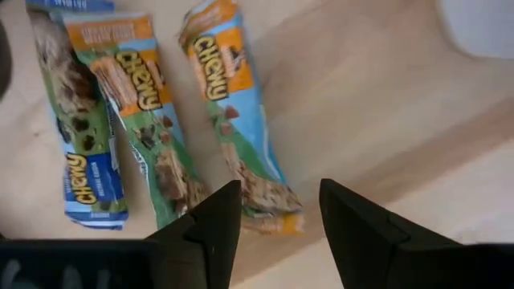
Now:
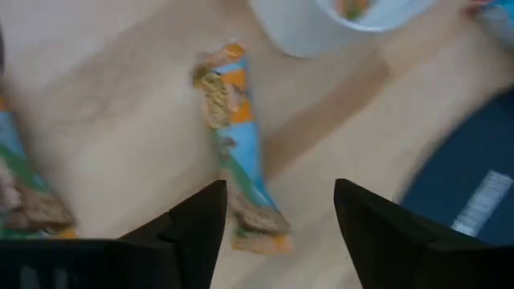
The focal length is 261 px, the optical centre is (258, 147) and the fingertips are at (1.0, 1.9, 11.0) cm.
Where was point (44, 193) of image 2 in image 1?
[200, 182]
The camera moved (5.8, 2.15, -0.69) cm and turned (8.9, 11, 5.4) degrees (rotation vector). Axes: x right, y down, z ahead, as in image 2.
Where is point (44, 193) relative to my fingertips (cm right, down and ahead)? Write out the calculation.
In image 1: (200, 182)
Lens distortion: small
Corrected for the turn = (200, 182) rotated by (-8.9, -11, -5.4) degrees = (147, 237)
Disparity in x = 147 - 44 = 103 px
Pixels from centre = 147 - 258 = -111 px
Depth = (focal length × move right - pixels from centre × move ahead) / disparity = (261 × 5.8 - (-111) × (-0.69)) / 103 = (1513.8 - 76.59) / 103 = 1437.21 / 103 = 14.0 cm
Right of the camera ≈ -11.7 cm
Down from the camera ≈ 2.5 cm
Offset = (right, down, depth) - fingertips = (-11.7, 2.5, 14.0) - (1.0, 1.9, 11.0) = (-12.7, 0.6, 3.0) cm
Is that point where the fingertips would close? no
